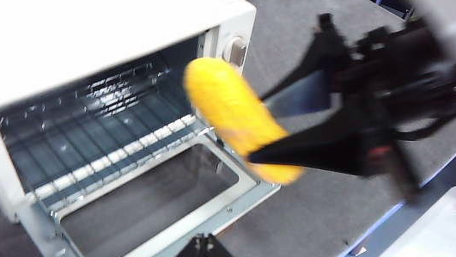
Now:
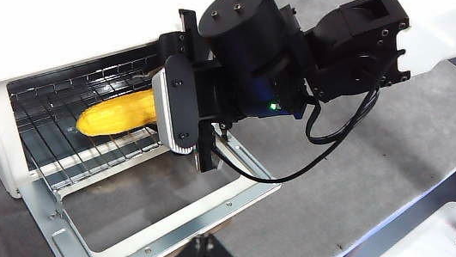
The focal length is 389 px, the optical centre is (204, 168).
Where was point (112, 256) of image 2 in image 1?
out of view
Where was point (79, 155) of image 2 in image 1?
[74, 173]
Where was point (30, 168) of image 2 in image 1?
[26, 191]
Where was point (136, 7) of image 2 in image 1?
[117, 21]
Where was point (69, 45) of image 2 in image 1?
[52, 66]
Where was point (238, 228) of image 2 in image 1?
[240, 232]
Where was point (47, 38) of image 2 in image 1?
[29, 61]
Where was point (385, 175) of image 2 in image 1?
hidden
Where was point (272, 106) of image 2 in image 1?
moved
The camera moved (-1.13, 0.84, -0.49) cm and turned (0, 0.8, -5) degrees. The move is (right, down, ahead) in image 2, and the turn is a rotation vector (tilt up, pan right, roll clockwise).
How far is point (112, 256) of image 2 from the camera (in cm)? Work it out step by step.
Match in image 1: out of view, so can't triangulate
Depth ≈ 41.9 cm
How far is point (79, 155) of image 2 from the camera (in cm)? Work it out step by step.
Match in image 1: (74, 173)
Lens distortion: small
Without the rotation = (74, 173) rotated by (0, -0.8, 5) degrees = (68, 161)
Parallax in x = 68 - 79 = -11 px
Pixels from centre = 68 - 204 = -136 px
Depth = (focal length * move right - pixels from centre * move ahead) / parallax = (389 * (-1.13) - (-136) * (-0.49)) / (-11) = (-439.57 - 66.64) / (-11) = -506.21 / (-11) = 46.0 cm
